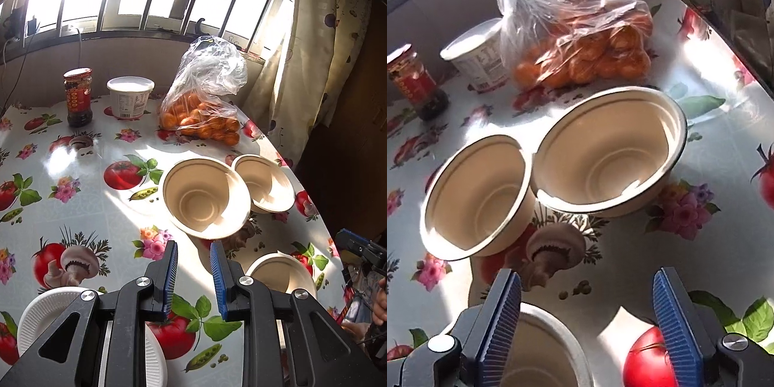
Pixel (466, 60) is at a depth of 49 cm.
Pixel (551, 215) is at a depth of 31 cm.
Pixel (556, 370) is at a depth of 21 cm.
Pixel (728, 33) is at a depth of 60 cm.
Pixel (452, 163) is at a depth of 33 cm.
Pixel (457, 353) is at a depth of 7 cm.
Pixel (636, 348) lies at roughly 21 cm from the camera.
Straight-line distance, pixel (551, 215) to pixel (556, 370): 14 cm.
